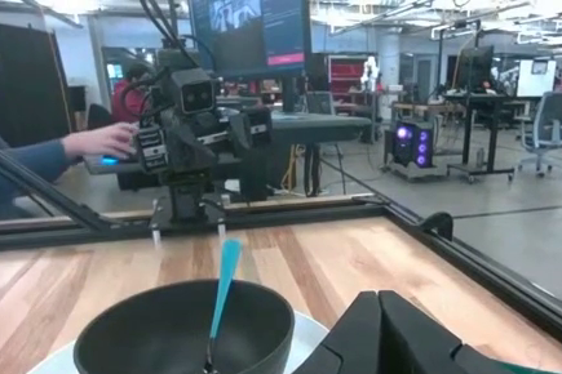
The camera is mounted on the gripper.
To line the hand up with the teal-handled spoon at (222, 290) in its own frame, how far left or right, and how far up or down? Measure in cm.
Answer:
left 11 centimeters, down 11 centimeters
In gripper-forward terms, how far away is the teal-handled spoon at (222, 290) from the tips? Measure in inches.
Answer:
about 9 inches
